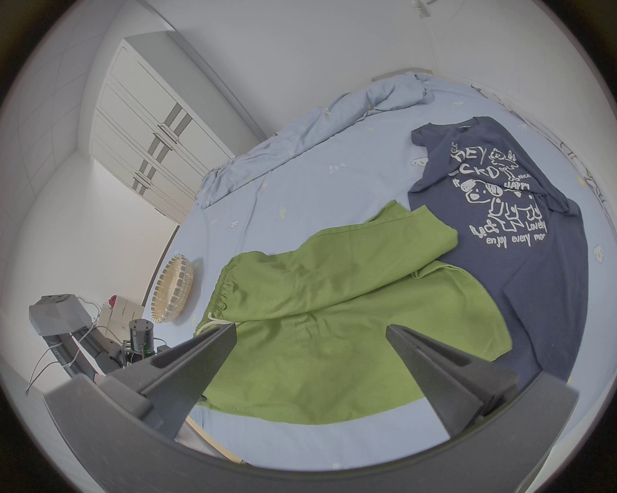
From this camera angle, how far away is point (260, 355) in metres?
0.232

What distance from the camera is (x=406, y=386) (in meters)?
0.138

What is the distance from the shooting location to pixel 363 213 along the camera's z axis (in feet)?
1.029

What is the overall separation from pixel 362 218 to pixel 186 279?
54.9 cm

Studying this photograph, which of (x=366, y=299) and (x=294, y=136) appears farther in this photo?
(x=294, y=136)

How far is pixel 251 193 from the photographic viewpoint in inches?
25.30

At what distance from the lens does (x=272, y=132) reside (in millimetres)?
1442

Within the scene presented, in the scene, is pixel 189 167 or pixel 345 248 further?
pixel 189 167

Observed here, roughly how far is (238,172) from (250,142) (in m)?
0.839

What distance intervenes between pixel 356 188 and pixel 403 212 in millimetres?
133

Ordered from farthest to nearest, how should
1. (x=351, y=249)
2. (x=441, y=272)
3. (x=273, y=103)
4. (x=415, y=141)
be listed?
(x=273, y=103) > (x=415, y=141) > (x=351, y=249) > (x=441, y=272)

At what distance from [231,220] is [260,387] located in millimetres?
564

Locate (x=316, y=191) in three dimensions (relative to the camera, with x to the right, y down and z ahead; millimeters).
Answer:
(21, -146, 428)

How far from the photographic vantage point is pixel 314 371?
197mm

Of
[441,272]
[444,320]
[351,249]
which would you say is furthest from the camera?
[351,249]

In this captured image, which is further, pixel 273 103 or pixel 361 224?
pixel 273 103

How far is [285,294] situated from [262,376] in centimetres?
13.1

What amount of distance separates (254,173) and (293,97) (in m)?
1.048

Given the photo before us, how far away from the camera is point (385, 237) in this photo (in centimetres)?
24.0

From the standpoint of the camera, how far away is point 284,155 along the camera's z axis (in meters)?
0.644

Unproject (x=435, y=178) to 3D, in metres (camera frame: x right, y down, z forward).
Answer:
(0.235, -0.126, 0.248)

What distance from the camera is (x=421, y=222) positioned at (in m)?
0.222

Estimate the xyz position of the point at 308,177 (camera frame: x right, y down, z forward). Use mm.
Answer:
(1, -213, 486)
